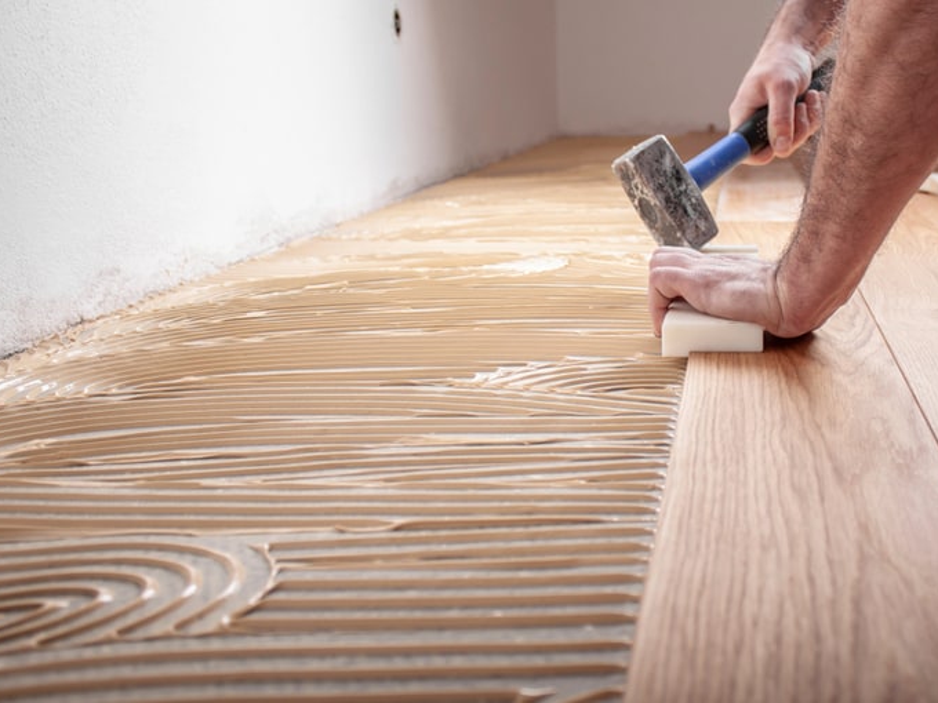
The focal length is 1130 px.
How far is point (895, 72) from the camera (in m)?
0.685
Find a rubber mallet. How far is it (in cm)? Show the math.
Pixel: (686, 181)
Opposite edges: (639, 211), (821, 84)
Apparent span = sqrt((821 - 639)^2 + (211 - 84)^2) = 222 px
True span ≈ 21.0 cm
Depth = focal length * true span / apparent span = 1130 * 21.0 / 222 = 106.9 cm
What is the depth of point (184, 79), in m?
1.204
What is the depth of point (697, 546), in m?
0.605
